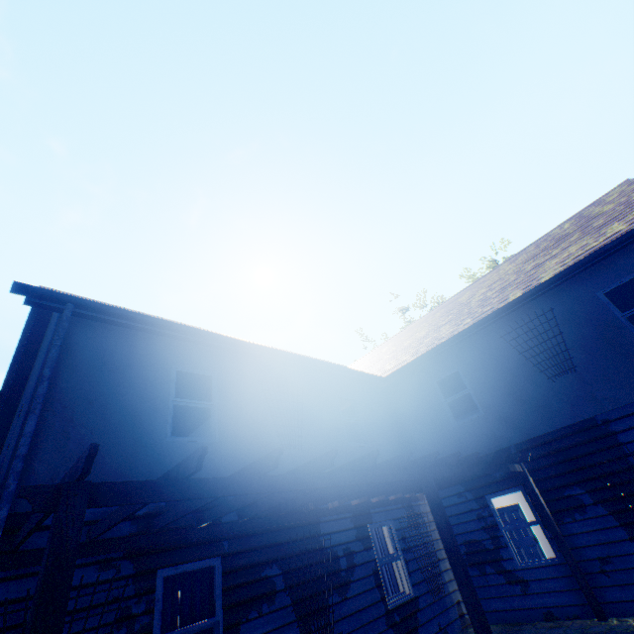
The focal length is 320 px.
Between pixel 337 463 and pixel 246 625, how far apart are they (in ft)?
12.6

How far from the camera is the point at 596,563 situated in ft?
22.5

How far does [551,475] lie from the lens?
7820 mm

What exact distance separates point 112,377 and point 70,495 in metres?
4.22

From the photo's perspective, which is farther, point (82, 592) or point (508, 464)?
point (508, 464)

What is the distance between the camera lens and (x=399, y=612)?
279 inches

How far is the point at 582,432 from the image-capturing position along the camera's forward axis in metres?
7.61

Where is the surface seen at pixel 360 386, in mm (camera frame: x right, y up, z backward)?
(1506, -2441, -11078)

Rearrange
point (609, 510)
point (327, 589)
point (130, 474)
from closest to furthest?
point (130, 474), point (327, 589), point (609, 510)

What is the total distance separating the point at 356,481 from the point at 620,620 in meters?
7.08

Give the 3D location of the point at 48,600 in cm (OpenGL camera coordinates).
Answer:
(-158, -167, -187)

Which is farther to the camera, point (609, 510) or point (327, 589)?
point (609, 510)

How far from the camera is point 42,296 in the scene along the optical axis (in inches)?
216

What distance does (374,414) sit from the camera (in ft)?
35.2

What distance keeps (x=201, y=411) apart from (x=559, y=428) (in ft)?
33.6

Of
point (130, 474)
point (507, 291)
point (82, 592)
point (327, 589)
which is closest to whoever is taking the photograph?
point (82, 592)

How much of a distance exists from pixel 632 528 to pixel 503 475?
8.12ft

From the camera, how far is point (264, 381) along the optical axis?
8234 millimetres

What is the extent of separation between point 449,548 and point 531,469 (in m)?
5.07

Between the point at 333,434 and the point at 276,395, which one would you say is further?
the point at 333,434

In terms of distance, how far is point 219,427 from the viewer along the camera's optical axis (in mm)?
6715

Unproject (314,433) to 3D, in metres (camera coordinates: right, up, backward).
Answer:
(-0.07, -3.09, -8.42)

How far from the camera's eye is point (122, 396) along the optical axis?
579 centimetres
